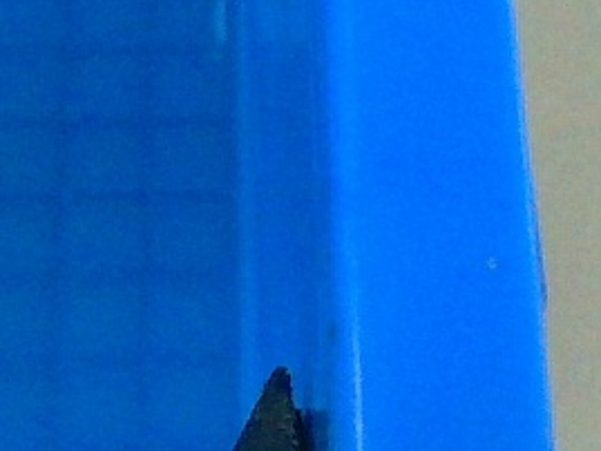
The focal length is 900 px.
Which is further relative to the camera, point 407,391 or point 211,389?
point 211,389

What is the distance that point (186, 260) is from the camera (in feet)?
0.740

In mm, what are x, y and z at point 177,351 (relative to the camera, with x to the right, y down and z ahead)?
(-30, 31, 220)

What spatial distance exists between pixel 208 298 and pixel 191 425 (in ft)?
0.101

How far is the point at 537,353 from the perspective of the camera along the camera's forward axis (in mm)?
67

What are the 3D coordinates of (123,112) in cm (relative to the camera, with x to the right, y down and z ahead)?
(-4.6, -3.0, 23.4)

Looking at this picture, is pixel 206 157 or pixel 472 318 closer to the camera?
pixel 472 318

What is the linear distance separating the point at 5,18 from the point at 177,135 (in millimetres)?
57

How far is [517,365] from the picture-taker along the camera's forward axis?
6.8cm

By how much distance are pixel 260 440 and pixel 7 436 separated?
0.156 m

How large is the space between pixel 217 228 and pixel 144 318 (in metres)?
0.029

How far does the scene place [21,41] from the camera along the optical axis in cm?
23.7

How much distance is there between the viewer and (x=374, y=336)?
0.068 metres

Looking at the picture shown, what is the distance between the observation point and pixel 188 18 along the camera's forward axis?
0.792ft

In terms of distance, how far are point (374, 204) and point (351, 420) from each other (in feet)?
0.054

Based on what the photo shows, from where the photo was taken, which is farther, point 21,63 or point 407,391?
point 21,63

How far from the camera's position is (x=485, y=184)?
6.9 centimetres

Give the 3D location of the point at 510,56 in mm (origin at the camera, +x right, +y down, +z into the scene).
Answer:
(16, -13, 70)

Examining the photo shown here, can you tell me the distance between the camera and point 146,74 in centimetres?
23.7

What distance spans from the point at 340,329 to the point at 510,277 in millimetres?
14

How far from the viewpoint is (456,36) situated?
0.234 feet
